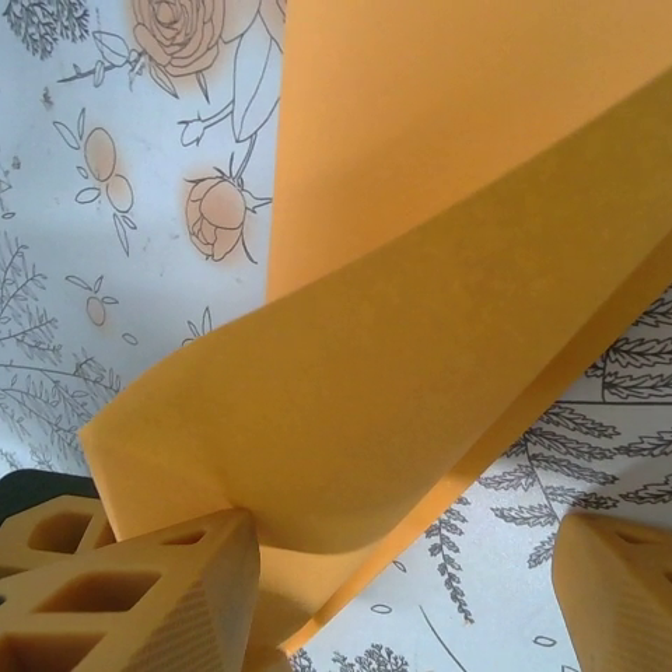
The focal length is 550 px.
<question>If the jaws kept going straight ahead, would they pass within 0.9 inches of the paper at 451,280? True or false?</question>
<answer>false</answer>
